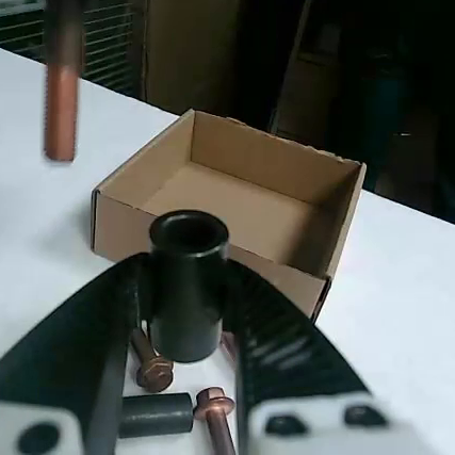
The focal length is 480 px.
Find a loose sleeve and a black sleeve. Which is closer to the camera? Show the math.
Loose sleeve: at (156, 415), depth: about 22.4 cm
Black sleeve: at (190, 264), depth: about 12.1 cm
Compare the depths: 12.1 < 22.4
Answer: black sleeve
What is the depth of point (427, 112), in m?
1.059
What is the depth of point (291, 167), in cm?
40.9
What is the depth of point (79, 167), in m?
0.416
